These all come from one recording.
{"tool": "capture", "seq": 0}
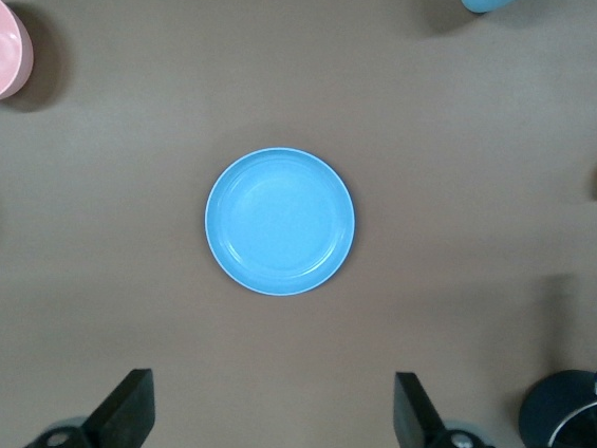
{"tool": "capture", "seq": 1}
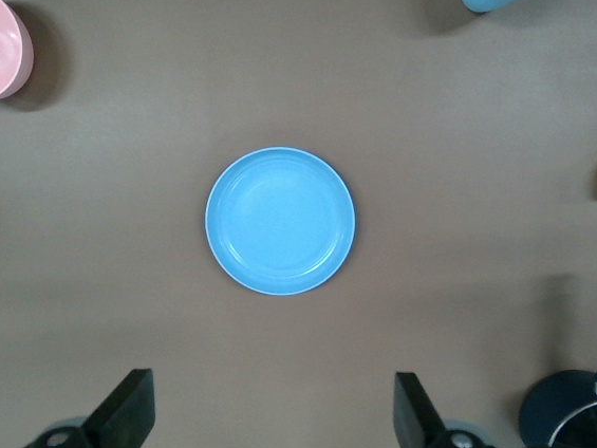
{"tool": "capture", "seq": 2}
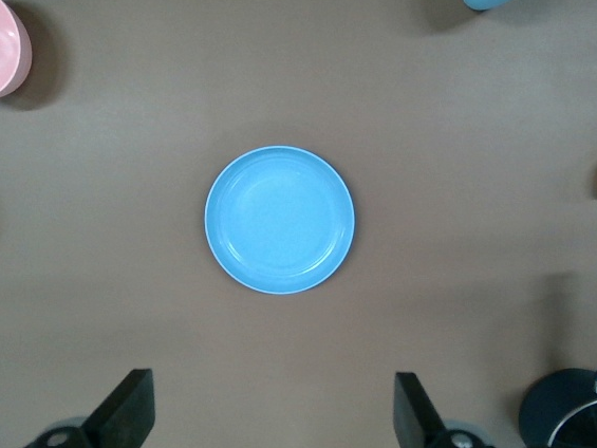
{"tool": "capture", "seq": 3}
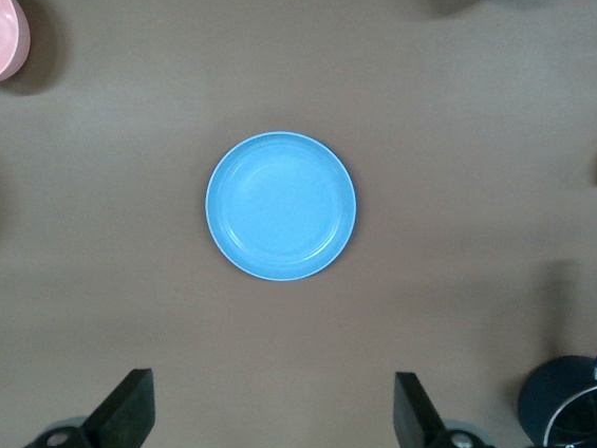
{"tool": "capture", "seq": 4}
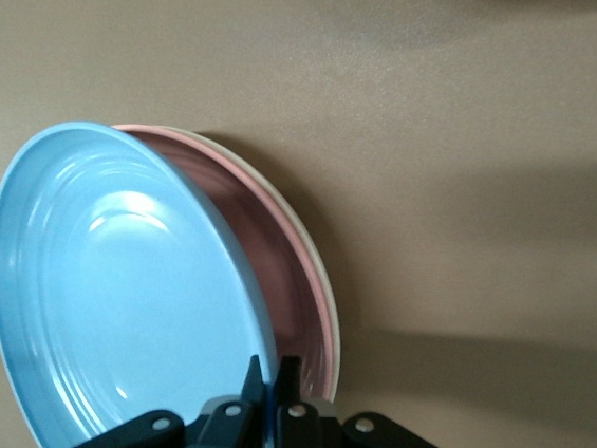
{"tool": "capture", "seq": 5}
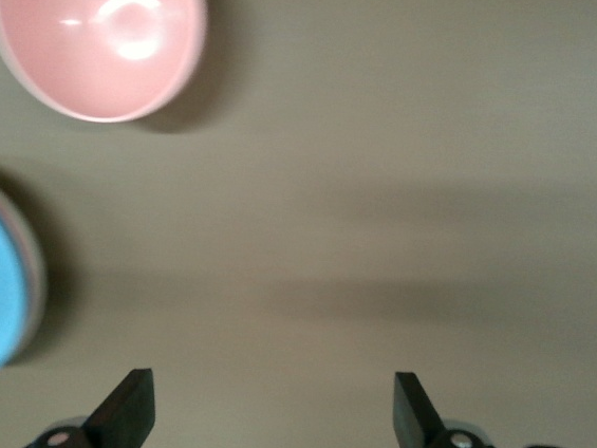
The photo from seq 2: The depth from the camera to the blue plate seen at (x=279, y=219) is twenty-two inches.
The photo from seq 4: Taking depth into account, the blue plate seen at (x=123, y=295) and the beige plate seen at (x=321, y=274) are four inches apart.
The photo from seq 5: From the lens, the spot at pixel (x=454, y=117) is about twelve inches away.
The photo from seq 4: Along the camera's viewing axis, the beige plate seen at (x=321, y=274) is seven inches out.
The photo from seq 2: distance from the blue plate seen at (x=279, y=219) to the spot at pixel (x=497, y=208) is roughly twelve inches
